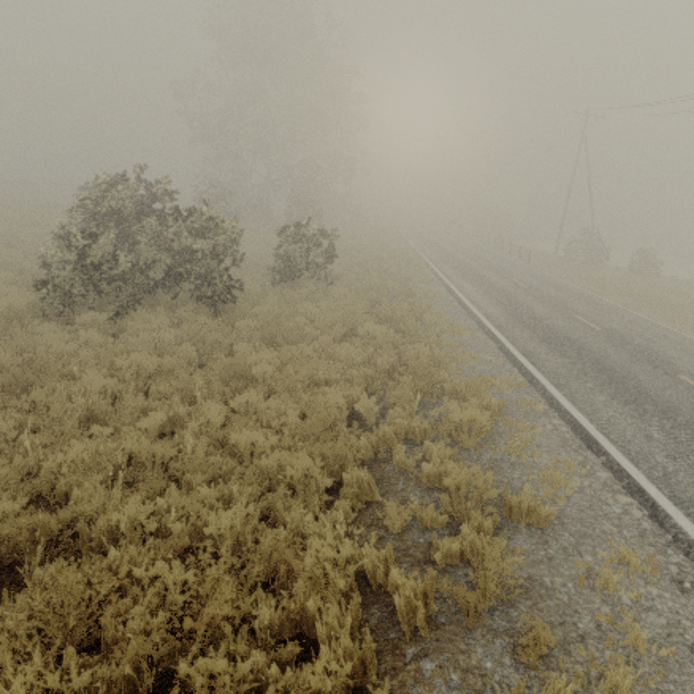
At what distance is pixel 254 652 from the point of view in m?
4.13

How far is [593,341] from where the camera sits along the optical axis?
1375 centimetres

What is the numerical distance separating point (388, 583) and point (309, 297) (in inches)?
489

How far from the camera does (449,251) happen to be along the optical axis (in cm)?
3462

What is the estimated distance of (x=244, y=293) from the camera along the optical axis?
48.5 feet

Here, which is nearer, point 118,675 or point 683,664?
point 118,675

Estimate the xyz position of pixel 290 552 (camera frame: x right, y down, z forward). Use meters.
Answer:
(-0.48, 1.84, 4.95)

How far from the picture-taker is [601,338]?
14166 mm

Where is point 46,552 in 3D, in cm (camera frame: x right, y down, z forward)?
(-280, 190, 539)

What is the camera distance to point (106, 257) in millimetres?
12521

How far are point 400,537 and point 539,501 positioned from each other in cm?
170

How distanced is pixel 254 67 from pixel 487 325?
34.2 m

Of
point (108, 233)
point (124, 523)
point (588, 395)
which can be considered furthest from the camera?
point (108, 233)

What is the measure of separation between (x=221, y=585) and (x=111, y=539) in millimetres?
1726

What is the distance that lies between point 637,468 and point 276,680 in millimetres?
5767

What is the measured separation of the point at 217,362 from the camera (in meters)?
9.79

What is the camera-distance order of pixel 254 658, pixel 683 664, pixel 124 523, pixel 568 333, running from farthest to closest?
pixel 568 333, pixel 124 523, pixel 683 664, pixel 254 658

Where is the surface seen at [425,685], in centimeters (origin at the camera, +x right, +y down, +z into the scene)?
(65, 262, 423)

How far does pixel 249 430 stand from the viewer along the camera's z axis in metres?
7.25

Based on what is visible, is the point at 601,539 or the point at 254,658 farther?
the point at 601,539

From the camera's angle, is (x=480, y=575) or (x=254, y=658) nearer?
(x=254, y=658)
